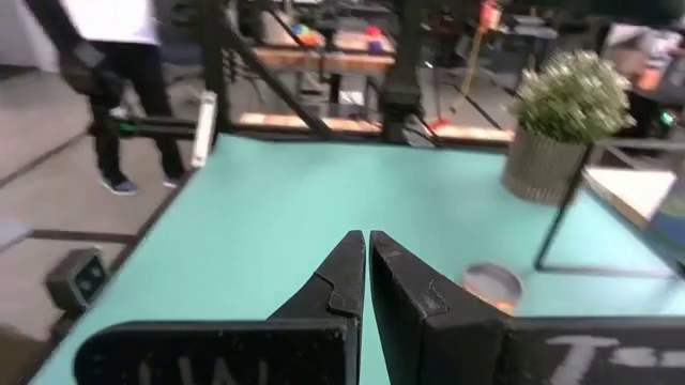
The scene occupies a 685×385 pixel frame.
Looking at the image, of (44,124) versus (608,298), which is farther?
(44,124)

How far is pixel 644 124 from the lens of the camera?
2.97 meters

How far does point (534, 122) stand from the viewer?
1.816ft

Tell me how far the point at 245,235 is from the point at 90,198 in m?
2.10

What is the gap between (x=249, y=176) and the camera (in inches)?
23.93

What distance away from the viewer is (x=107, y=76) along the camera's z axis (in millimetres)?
679

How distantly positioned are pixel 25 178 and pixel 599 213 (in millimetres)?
2968

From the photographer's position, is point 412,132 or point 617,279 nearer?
point 617,279

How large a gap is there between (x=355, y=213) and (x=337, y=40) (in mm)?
1625

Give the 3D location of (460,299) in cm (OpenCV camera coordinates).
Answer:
(2.2, 2.0, 6.4)

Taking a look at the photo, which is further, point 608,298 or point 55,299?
point 608,298

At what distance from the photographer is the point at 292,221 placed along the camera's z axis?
50.2 centimetres

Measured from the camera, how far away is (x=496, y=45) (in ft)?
13.99

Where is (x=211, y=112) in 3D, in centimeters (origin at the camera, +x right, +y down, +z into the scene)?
(-24.9, -15.3, 67.2)

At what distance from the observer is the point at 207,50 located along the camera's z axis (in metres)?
0.65

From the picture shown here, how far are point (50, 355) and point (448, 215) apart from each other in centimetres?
50.0

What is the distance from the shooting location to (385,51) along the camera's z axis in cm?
180.6

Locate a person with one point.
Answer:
(118, 64)
